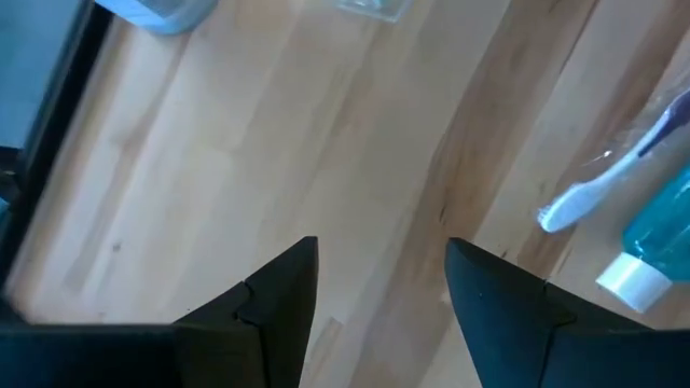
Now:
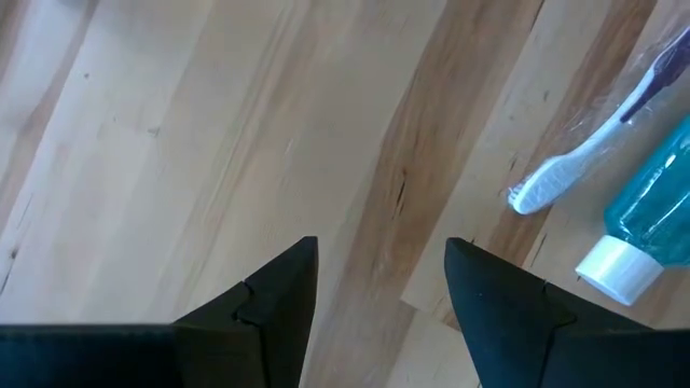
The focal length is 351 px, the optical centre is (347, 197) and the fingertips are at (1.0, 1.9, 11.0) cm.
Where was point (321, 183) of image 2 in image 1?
[375, 197]
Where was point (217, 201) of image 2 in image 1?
[285, 211]
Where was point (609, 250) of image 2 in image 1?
[625, 266]
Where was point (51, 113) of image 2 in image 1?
[147, 134]
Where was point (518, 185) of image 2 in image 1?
[546, 206]
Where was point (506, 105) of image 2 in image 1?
[537, 136]
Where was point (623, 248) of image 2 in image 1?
[637, 264]
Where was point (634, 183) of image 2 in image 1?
[649, 209]
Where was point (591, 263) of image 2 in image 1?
[609, 276]
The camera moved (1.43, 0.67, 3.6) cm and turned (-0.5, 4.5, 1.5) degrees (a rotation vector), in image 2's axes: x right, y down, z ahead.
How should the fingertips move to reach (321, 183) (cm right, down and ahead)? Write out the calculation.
In image 1: (375, 197)
Lens distortion: small
Corrected for the turn = (375, 197) rotated by (0.5, -4.5, -1.5) degrees = (347, 194)
Parallax in x = 347 - 321 = 26 px
Pixels from centre = 347 - 347 = 0 px
Depth = (focal length * move right - pixels from centre * move ahead) / parallax = (351 * 1.43 - 0 * 3.6) / 26 = (501.93 - 0) / 26 = 501.93 / 26 = 19.3 cm
Right of the camera = (x - centre x) * depth / focal length = (321 - 347) * 19.3 / 351 = -1.4 cm
Down from the camera = (y - centre y) * depth / focal length = (183 - 197) * 19.3 / 351 = -0.8 cm
From the fingertips = (right, down, depth) - fingertips = (-1.4, -0.8, 19.3) - (1.0, 1.9, 11.0) = (-2.4, -2.7, 8.3) cm
Is that point where the fingertips would close? no
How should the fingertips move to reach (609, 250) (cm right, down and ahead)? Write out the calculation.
In image 1: (625, 266)
Lens distortion: small
Corrected for the turn = (625, 266) rotated by (0.5, -4.5, -1.5) degrees = (584, 253)
Parallax in x = 584 - 609 = -25 px
Pixels from centre = 584 - 347 = 237 px
Depth = (focal length * move right - pixels from centre * move ahead) / parallax = (351 * 1.43 - 237 * 3.6) / (-25) = (501.93 - 853.2) / (-25) = -351.27 / (-25) = 14.1 cm
Right of the camera: about 10.7 cm
Down from the camera: about 2.2 cm
From the fingertips = (right, down, depth) - fingertips = (10.7, 2.2, 14.1) - (1.0, 1.9, 11.0) = (9.7, 0.3, 3.1) cm
Is that point where the fingertips would close? no
